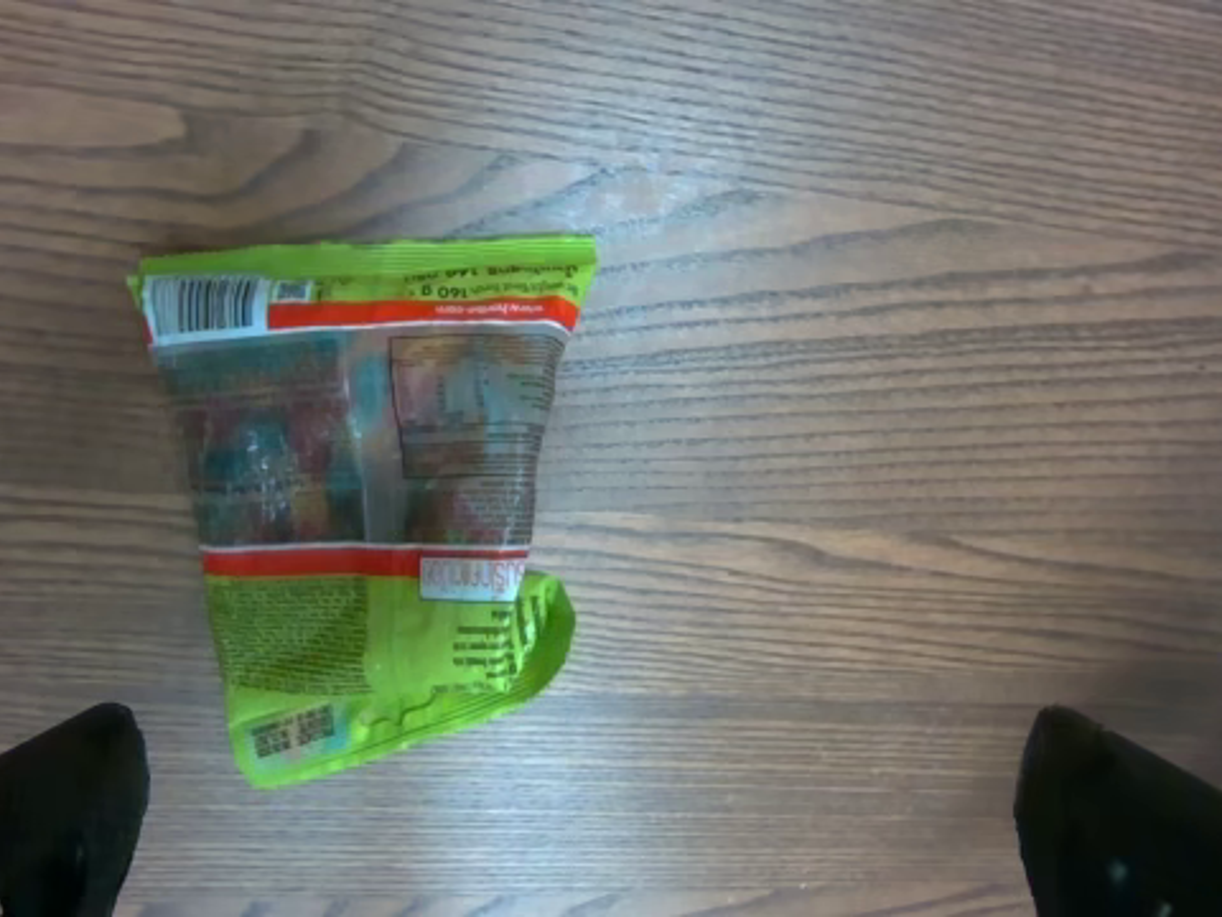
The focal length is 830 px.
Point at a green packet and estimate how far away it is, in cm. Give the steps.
Position in the image: (357, 357)
Endpoints: (360, 245), (408, 744)
Span in pixels = √((408 − 360)² + (744 − 245)²) = 501 px
Real span ≈ 15.8 cm
Depth = focal length × real span ÷ span in pixels = 830 × 15.8 ÷ 501 = 26.2 cm
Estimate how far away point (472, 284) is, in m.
0.251
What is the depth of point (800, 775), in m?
0.345
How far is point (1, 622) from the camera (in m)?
0.279
